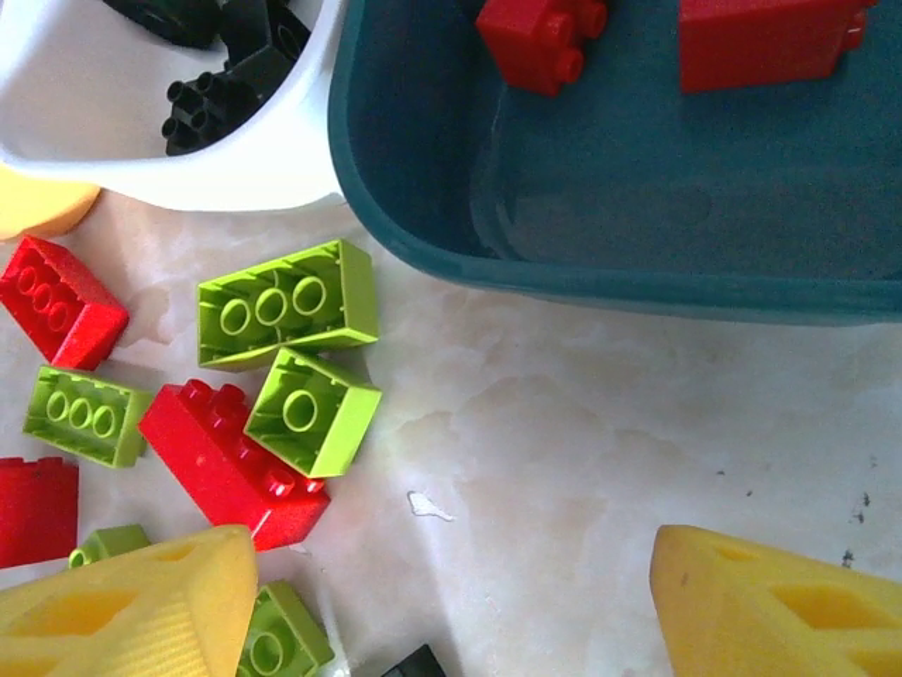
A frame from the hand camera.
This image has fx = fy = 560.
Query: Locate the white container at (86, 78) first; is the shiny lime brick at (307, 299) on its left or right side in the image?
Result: right
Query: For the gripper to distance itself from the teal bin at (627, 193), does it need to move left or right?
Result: left
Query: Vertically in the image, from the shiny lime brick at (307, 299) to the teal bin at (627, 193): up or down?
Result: up
